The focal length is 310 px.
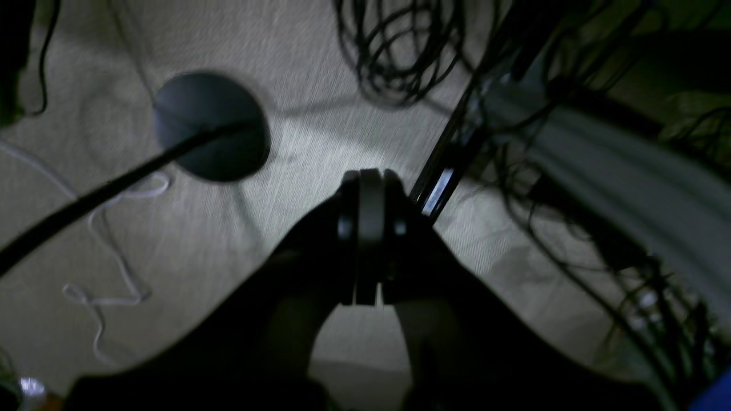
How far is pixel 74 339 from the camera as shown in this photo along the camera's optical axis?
3.802 ft

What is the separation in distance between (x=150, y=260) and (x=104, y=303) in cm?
30.9

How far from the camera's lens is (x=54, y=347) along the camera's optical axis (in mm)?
1186

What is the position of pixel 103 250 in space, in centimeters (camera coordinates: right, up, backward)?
(-82.9, -13.0, -95.0)

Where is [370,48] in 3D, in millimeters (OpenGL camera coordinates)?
(-1, 334, -646)

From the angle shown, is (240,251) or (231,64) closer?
(231,64)

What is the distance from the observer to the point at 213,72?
0.69 metres

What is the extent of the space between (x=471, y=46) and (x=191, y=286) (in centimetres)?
105.3

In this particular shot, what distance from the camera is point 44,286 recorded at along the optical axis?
1032mm

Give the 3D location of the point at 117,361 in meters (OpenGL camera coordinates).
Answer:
(-1.010, -0.607, -1.215)

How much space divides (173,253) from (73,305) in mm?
495

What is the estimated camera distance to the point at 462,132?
0.73 metres

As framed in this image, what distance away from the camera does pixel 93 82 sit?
71.1 cm

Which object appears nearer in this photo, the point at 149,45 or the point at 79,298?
the point at 149,45

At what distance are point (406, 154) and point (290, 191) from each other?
1.066ft

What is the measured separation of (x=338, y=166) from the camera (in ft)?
2.61

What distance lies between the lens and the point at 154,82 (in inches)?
27.72

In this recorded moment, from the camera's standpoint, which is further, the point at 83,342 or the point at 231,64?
the point at 83,342

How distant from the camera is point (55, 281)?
1021mm

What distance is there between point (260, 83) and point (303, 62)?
0.366 feet

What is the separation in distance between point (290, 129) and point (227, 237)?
1.291 ft
